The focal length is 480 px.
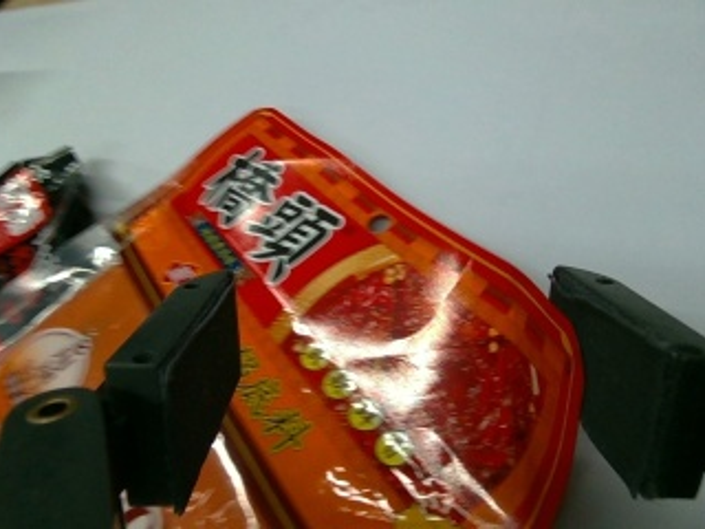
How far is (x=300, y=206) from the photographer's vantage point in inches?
6.74

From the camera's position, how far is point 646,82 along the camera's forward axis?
6.56 inches

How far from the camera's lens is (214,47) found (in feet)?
0.952

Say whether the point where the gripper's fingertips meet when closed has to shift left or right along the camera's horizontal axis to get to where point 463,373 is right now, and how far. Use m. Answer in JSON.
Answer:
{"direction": "right", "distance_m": 0.020}

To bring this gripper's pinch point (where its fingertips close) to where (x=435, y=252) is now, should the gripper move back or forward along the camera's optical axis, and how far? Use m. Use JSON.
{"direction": "forward", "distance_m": 0.032}

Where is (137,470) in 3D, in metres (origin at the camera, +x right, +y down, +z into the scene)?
(-0.030, 0.029, 0.067)

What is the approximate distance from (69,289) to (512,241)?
15.7 cm

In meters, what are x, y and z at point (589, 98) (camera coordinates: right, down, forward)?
(0.085, -0.060, 0.171)

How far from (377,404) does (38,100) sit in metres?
0.346

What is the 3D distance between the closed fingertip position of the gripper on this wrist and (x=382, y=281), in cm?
3.2

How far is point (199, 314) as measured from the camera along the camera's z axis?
81 millimetres

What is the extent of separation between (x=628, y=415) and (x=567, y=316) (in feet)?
0.074

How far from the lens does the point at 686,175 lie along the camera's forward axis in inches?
5.61

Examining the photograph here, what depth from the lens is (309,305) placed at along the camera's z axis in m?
0.147

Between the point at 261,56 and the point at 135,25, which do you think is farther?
the point at 135,25

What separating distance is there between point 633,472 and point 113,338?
14.6 cm

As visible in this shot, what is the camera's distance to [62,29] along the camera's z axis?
40.0cm

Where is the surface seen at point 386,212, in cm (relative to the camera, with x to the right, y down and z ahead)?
(1.1, -1.7, 15.8)

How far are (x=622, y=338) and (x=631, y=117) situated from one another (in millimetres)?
117

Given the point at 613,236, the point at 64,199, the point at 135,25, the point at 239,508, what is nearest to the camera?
the point at 239,508

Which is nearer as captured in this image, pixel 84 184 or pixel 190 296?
pixel 190 296

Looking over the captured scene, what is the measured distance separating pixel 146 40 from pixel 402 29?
7.79 inches

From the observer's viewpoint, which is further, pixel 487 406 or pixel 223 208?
pixel 223 208

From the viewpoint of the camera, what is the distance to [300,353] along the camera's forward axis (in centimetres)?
13.8

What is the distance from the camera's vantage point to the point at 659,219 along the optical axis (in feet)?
0.452

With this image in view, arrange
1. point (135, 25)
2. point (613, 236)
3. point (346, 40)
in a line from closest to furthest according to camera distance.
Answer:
point (613, 236) → point (346, 40) → point (135, 25)

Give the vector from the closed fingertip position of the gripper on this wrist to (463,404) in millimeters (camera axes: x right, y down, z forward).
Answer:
(19, 28, 5)
